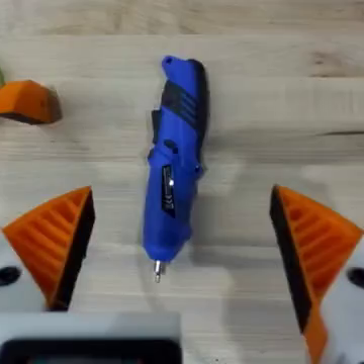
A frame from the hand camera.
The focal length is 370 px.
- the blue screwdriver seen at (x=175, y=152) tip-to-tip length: 222mm
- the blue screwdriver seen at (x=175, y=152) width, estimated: 53mm
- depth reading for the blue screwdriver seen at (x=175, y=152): 356mm
